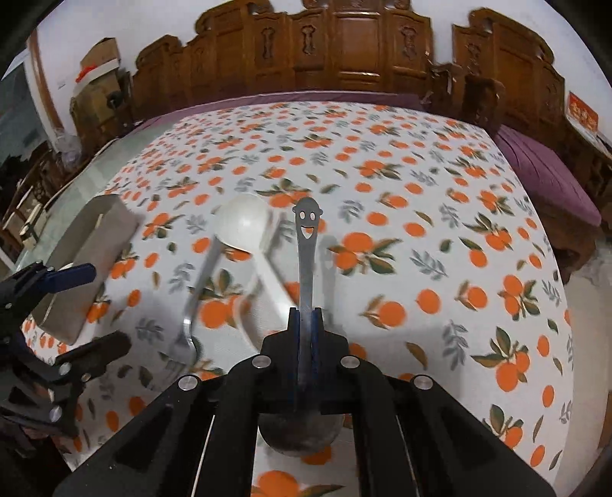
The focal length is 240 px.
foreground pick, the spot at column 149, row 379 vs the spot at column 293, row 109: The spot at column 149, row 379
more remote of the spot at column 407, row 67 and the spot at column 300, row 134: The spot at column 407, row 67
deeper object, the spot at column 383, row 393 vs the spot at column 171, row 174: The spot at column 171, row 174
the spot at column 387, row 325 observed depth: 16.1 centimeters
